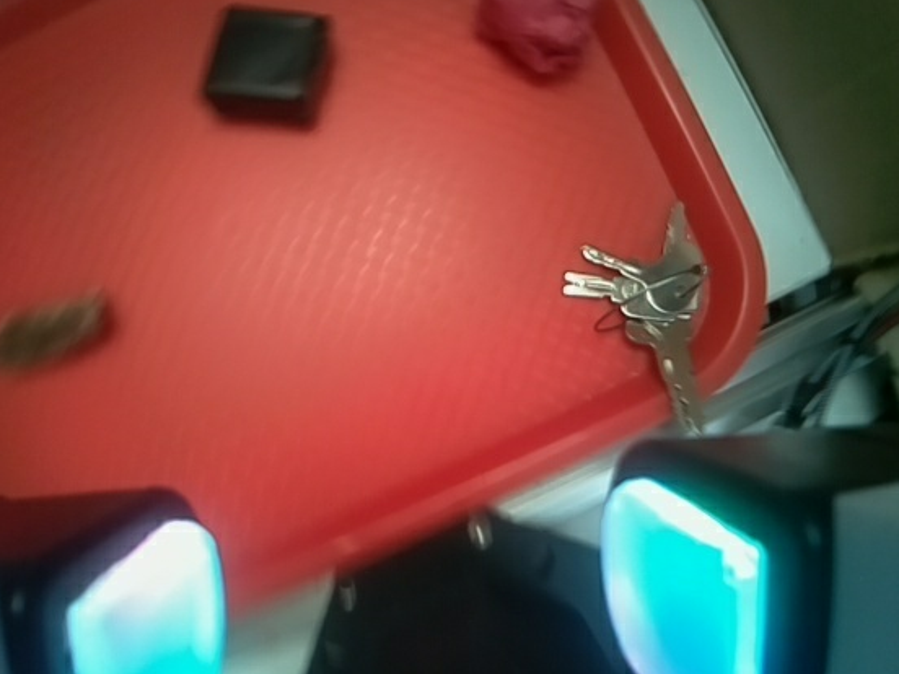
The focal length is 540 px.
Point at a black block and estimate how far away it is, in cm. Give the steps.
Location: (267, 72)
Edges: (213, 58), (326, 70)
Span in the image = sqrt((326 - 213)**2 + (70 - 58)**2) = 114 px
Real span ~ 4.8 cm
Depth = focal length * real span / span in the image = 540 * 4.8 / 114 = 22.7 cm
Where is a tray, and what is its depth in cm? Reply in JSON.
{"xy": [347, 357], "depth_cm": 23.4}
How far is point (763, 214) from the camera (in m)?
0.242
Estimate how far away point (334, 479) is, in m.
0.232
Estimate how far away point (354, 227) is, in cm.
23.8
